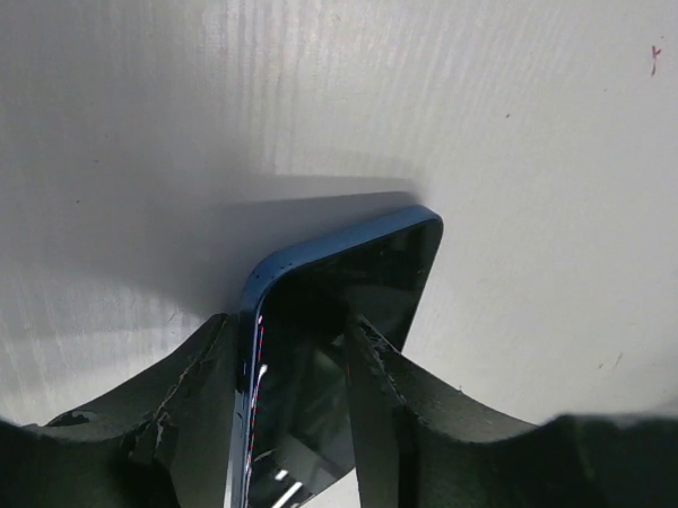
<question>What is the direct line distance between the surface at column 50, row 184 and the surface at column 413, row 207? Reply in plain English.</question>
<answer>Looks like 0.104m.</answer>
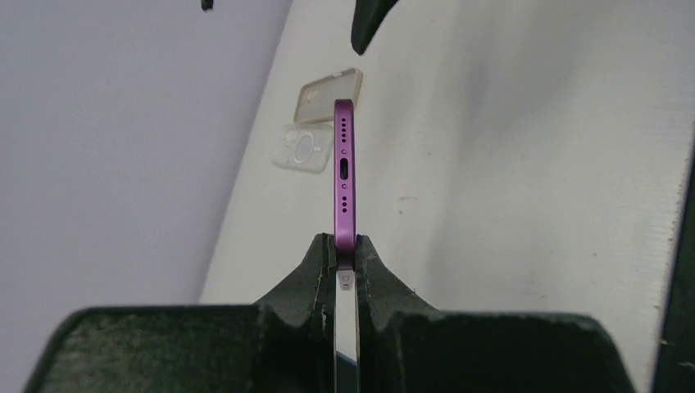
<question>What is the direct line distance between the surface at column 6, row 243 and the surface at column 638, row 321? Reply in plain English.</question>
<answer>Looks like 0.788m.</answer>
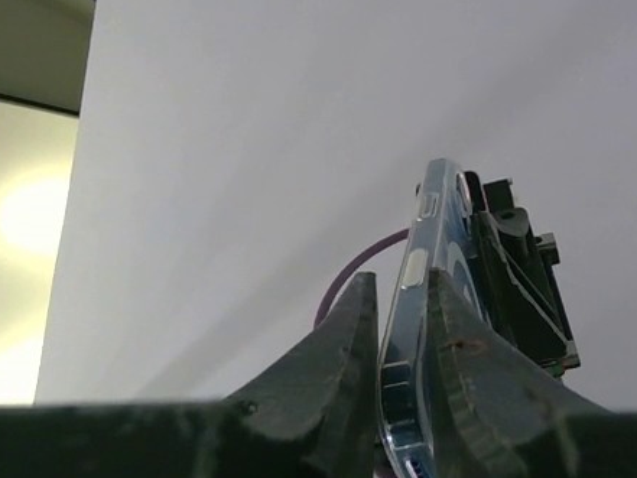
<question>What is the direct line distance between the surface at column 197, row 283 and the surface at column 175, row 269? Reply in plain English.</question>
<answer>Looks like 0.037m.</answer>
